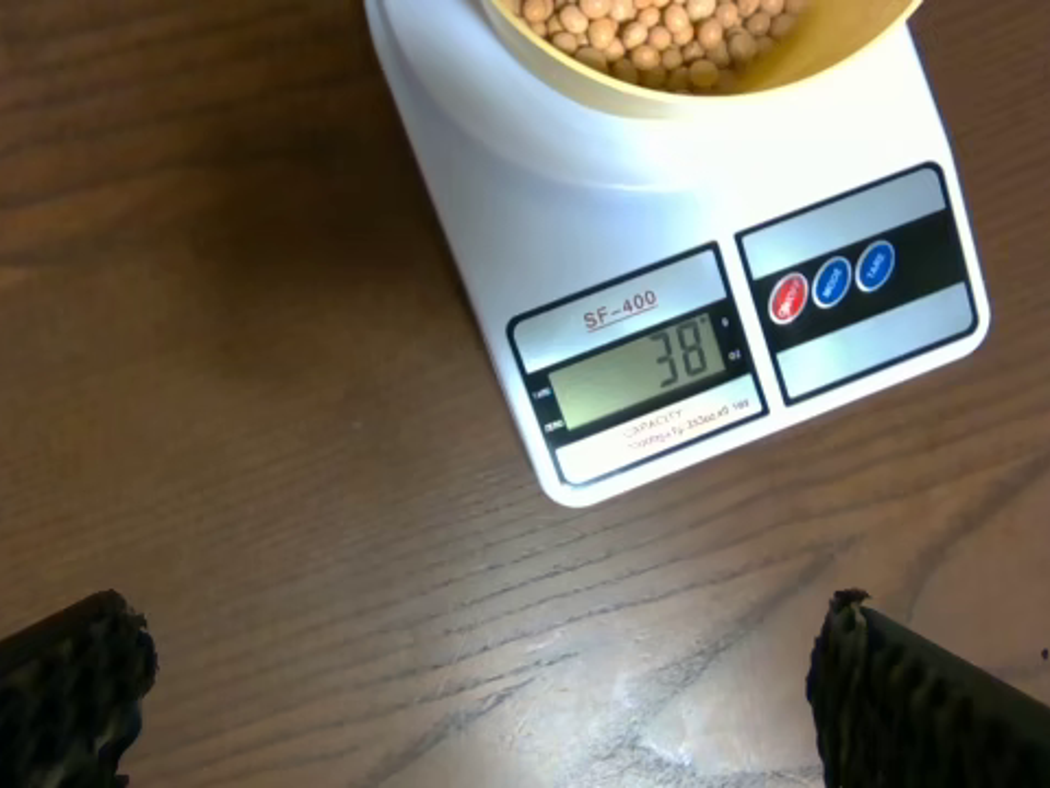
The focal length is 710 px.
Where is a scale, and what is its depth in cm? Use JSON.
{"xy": [506, 200], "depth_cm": 20.4}
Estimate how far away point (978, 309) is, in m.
0.219
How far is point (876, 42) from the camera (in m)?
0.147
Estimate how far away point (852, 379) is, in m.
0.219
